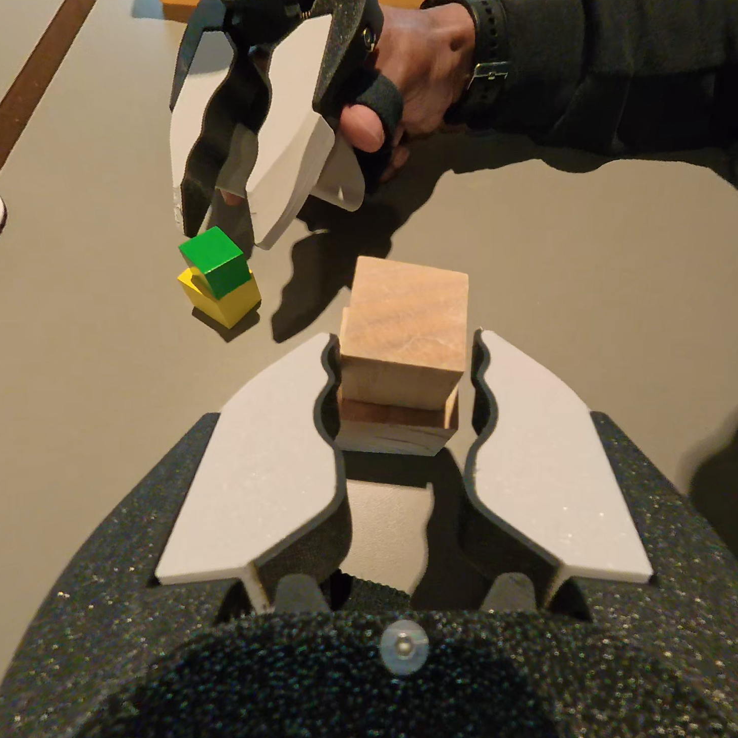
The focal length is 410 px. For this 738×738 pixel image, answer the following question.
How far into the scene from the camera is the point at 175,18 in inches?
13.29

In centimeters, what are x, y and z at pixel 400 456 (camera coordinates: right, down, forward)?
(1.7, 4.3, 20.0)

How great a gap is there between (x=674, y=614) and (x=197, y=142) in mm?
221

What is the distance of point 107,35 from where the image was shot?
32.2cm

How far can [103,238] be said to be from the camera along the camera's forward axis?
0.246 m

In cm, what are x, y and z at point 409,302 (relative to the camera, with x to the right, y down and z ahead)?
(1.4, -2.2, 13.2)

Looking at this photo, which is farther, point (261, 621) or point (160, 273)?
point (160, 273)

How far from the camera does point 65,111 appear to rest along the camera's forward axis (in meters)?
0.286

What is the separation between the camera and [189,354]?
0.218 meters

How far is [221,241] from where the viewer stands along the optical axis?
0.634ft

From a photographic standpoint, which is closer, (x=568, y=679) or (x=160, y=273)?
(x=568, y=679)

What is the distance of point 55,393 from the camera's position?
207mm

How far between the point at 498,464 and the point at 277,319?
17.5 centimetres

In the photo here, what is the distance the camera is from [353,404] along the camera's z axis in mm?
156

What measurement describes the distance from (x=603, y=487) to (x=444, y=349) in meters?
0.064

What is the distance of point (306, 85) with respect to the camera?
162 mm

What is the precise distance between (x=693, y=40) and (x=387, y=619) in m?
0.388

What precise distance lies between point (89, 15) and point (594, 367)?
1.452ft

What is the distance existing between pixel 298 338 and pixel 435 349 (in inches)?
4.57

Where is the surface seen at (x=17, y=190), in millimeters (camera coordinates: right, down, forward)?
(-199, -102, 256)
